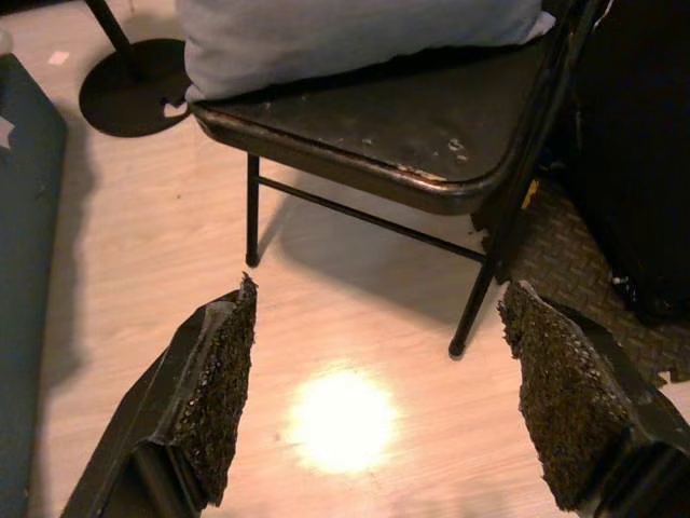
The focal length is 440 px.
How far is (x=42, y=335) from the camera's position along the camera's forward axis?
32.05 inches

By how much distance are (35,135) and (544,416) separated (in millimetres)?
1073

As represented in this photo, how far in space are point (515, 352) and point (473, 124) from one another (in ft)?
1.21

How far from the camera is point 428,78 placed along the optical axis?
46.0 cm

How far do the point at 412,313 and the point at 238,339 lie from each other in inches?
27.66

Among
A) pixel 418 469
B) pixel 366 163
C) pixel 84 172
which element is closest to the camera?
pixel 366 163

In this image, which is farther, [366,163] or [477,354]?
[477,354]

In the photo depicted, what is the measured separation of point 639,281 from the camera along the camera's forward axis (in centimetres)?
66.4

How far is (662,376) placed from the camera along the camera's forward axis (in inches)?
26.60

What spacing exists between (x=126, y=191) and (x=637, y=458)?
1.02 m

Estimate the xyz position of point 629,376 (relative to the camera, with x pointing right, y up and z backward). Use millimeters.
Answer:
(49, -21, -74)

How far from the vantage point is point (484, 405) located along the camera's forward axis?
696mm

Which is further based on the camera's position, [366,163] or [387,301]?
[387,301]

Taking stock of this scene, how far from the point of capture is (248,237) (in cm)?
80.3

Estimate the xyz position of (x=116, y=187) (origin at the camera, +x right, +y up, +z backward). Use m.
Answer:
(-0.495, 0.144, -0.935)

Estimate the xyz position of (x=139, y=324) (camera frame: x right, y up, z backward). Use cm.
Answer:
(-38.6, -13.2, -81.0)

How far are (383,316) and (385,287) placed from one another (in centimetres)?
5.7

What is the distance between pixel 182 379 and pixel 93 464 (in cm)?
1.7

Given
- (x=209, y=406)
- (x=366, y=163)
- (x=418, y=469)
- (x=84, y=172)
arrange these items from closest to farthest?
1. (x=209, y=406)
2. (x=366, y=163)
3. (x=418, y=469)
4. (x=84, y=172)

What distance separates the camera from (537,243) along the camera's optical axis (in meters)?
0.80

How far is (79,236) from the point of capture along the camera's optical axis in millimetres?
892

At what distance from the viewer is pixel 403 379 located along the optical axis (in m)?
0.72

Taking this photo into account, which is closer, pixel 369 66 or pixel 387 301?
pixel 369 66
